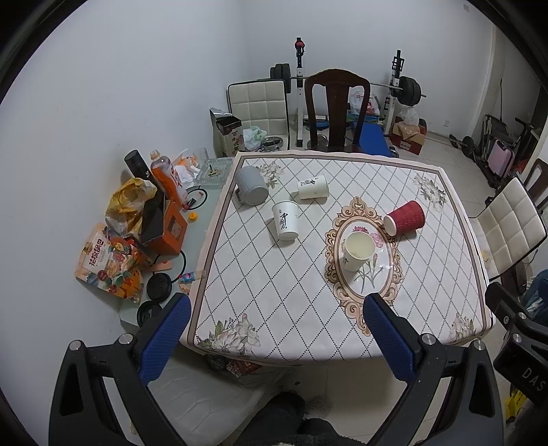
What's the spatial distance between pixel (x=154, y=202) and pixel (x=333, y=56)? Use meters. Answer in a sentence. In the real scene, pixel (x=154, y=202) and pixel (x=333, y=56) are separated by 2.3 metres, point to point.
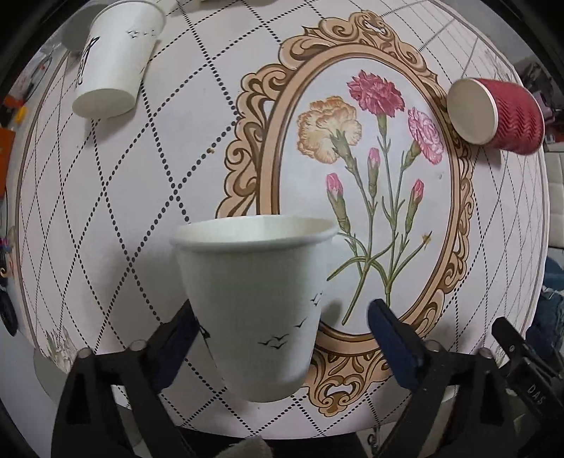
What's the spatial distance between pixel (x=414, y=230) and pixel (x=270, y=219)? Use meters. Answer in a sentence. In the real scene, pixel (x=414, y=230) and pixel (x=270, y=219) are separated by 0.1 metres, point to point.
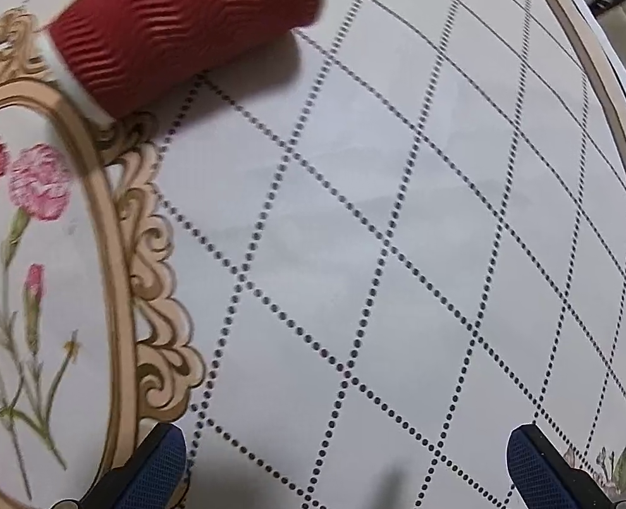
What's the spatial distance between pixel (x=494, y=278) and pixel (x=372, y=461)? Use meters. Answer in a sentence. In the real scene, pixel (x=494, y=278) and pixel (x=372, y=461) are separated by 0.1 metres, point to point.
